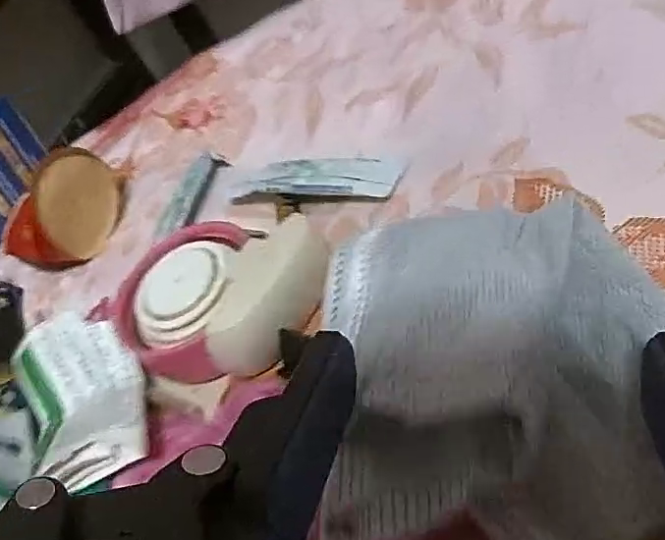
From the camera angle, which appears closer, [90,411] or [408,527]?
[408,527]

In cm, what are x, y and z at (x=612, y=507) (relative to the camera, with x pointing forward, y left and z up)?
(10.3, -5.2, -4.9)

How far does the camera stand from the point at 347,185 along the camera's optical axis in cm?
21.9

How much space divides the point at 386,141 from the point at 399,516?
0.146 m

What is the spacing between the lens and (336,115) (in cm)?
25.7

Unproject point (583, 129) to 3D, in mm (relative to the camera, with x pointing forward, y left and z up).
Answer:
(176, -79, 44)

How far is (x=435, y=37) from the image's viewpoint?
0.821 feet

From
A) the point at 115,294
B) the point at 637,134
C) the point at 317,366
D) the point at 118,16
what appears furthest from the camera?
the point at 118,16

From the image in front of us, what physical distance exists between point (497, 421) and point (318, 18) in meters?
0.268

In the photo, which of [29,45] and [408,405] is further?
[29,45]

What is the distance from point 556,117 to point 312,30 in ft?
0.565

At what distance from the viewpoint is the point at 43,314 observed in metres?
0.271

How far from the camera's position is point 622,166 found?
6.32 inches

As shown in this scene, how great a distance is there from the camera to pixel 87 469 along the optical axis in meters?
0.187

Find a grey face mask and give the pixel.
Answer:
(495, 318)

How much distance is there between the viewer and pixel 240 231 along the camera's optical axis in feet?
0.679

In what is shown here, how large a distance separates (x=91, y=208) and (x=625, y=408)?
9.86 inches

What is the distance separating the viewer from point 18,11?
126.5cm
